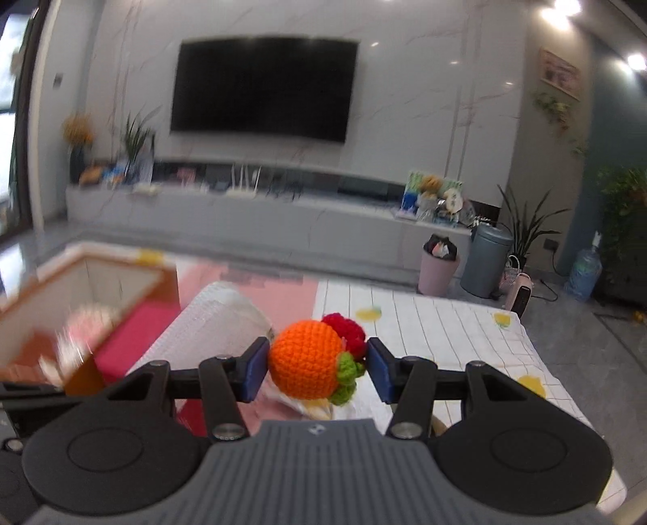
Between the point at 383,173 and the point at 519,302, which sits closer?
the point at 519,302

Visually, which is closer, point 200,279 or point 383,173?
point 200,279

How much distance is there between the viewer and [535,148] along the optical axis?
163.6cm

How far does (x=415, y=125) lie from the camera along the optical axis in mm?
1702

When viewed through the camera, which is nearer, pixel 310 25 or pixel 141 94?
pixel 310 25

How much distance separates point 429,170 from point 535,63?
4.199 ft

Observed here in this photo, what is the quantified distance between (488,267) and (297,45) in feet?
5.681

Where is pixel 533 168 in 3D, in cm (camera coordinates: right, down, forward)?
(155.2, -75.5, 169.8)

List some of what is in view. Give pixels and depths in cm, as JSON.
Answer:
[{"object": "orange crochet ball toy", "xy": [305, 360], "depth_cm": 11.5}, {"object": "open cardboard box", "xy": [89, 279], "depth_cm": 44.0}]

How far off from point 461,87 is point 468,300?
1.367 m

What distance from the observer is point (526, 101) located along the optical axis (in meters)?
1.511

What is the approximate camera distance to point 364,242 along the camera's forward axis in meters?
1.790

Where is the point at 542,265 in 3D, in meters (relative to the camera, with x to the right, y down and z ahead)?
(1.839, -0.057, 1.997)

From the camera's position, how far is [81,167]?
1.849 m

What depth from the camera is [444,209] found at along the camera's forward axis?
181.0 centimetres

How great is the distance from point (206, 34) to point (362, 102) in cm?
120.6

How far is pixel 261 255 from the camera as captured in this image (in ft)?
5.819

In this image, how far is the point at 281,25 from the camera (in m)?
1.473
